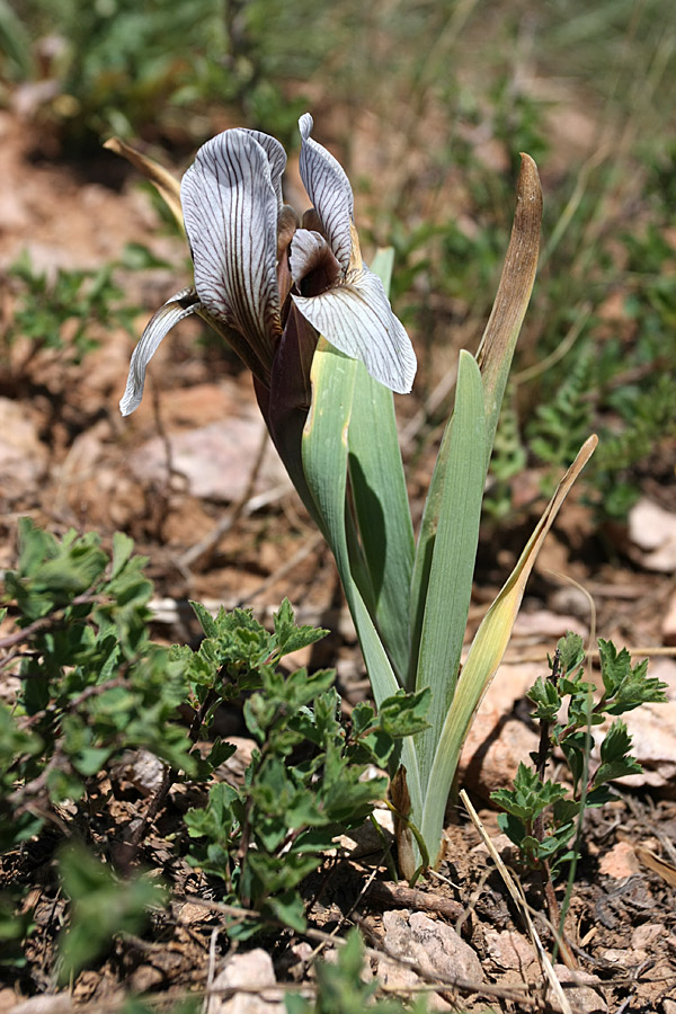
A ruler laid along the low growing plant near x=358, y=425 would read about 18.4 centimeters.
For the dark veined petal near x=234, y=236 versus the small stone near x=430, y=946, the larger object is the dark veined petal.
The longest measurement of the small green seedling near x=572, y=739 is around 6.8 centimeters.
